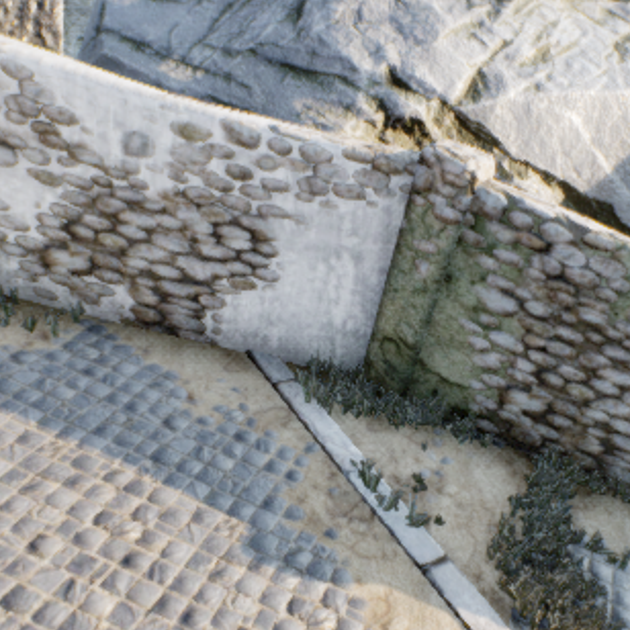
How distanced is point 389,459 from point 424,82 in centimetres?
467

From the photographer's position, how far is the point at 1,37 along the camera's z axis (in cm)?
782

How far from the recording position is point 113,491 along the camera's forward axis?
258 inches

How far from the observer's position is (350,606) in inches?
228

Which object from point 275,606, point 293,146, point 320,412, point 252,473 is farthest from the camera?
point 320,412

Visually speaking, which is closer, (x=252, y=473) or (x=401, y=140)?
(x=252, y=473)

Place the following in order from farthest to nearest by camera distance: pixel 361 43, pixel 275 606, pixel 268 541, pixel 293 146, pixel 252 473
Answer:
pixel 361 43 → pixel 293 146 → pixel 252 473 → pixel 268 541 → pixel 275 606

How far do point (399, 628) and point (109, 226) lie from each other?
5.71m

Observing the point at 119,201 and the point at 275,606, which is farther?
the point at 119,201

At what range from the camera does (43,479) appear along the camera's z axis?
6.56 metres

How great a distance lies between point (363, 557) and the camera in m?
6.29

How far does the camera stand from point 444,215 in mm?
7289

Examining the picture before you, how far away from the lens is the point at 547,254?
23.1 feet

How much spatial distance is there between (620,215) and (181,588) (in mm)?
7775

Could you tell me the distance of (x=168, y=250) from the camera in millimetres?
8405

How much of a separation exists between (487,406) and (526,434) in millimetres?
628

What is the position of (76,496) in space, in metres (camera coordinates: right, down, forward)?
(-2.25, 1.77, 6.44)

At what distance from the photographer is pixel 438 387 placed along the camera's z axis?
27.2ft

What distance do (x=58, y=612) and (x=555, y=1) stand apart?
33.6 ft

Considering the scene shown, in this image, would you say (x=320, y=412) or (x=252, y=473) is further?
(x=320, y=412)

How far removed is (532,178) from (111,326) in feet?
19.3

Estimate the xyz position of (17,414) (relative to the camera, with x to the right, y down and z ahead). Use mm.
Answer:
(-3091, 1100, 7269)

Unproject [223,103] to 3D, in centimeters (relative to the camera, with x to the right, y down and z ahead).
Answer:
(-106, -254, 866)
